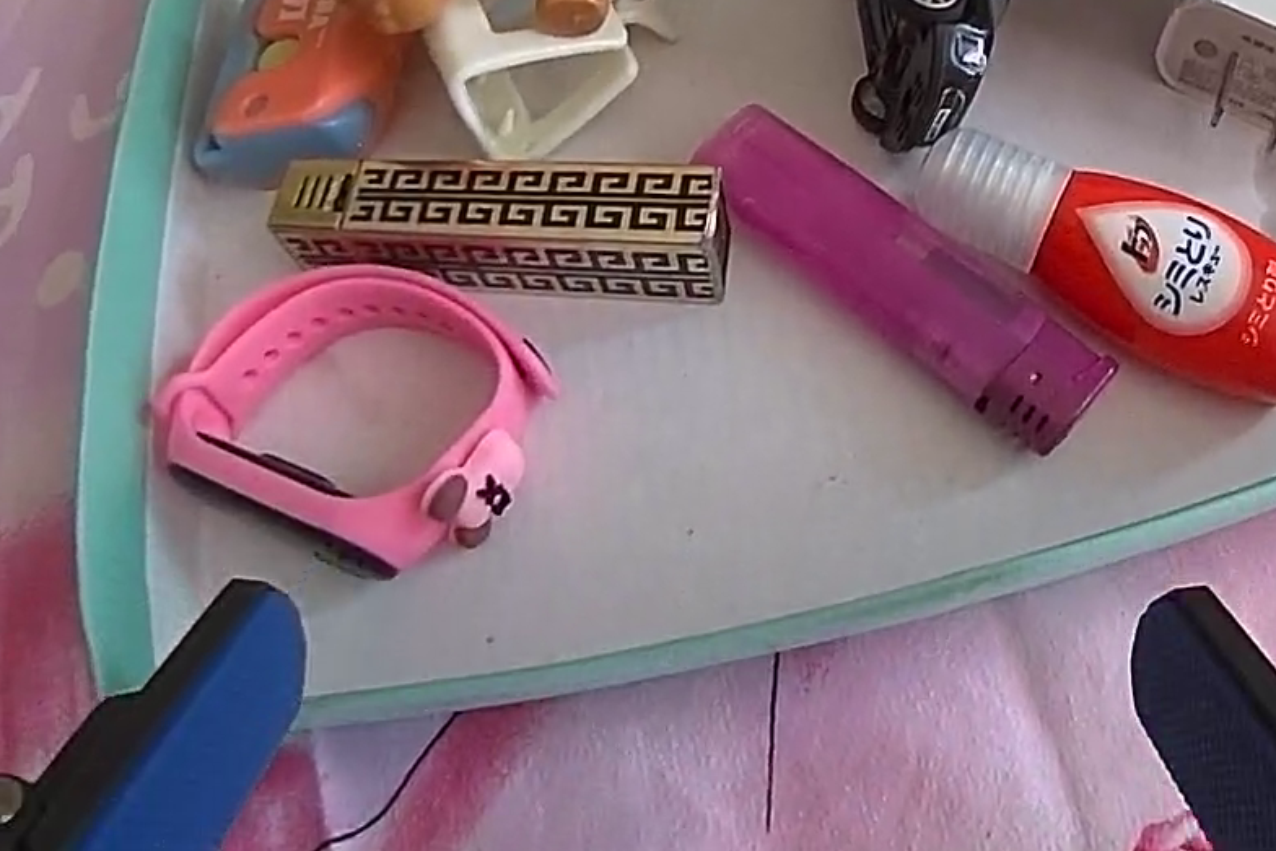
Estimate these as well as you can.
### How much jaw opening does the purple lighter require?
1.9 cm.

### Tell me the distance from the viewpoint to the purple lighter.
16.4 cm.

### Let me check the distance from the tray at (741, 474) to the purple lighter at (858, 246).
4.2 cm.

